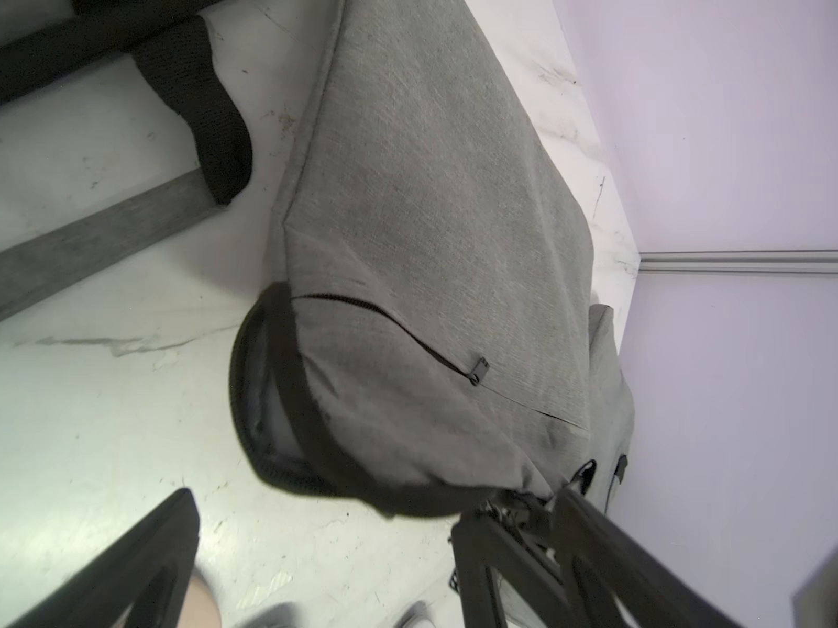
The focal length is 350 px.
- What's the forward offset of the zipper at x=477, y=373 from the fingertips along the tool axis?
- 5.2 inches.
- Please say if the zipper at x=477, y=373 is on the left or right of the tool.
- Right.
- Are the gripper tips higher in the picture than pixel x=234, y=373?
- No.
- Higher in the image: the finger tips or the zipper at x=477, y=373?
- The zipper at x=477, y=373.
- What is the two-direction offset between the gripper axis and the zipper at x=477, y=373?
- Right by 2.5 inches, down by 2.2 inches.
